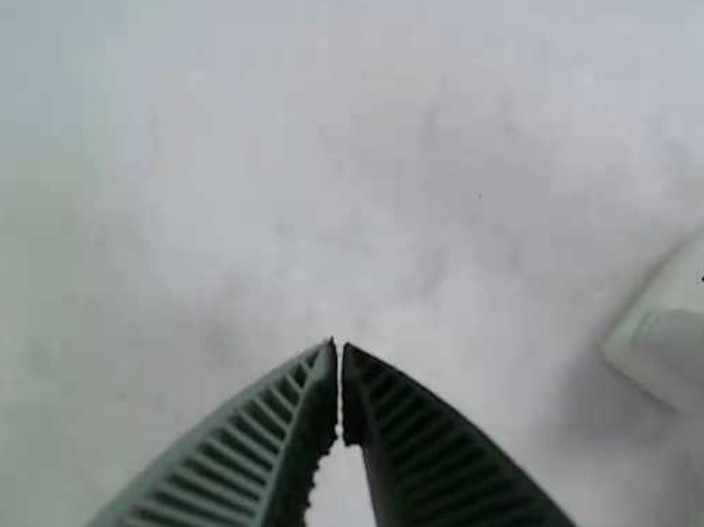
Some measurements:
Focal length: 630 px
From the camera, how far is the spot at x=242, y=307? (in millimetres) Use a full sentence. Seen from the camera, the spot at x=242, y=307 lies at a depth of 174 millimetres.
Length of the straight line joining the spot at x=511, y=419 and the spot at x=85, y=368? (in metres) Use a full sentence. The vector from the spot at x=511, y=419 to the spot at x=85, y=368 has a length of 0.115 metres.
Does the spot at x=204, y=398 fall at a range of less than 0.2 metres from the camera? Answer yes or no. yes
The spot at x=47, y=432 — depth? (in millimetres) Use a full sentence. The camera sees the spot at x=47, y=432 at a depth of 173 millimetres.
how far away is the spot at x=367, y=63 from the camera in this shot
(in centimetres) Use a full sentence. From the lens, the spot at x=367, y=63 is about 18.3 centimetres away.
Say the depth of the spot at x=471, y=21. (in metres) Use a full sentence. Seen from the camera, the spot at x=471, y=21 lies at a depth of 0.181 metres.
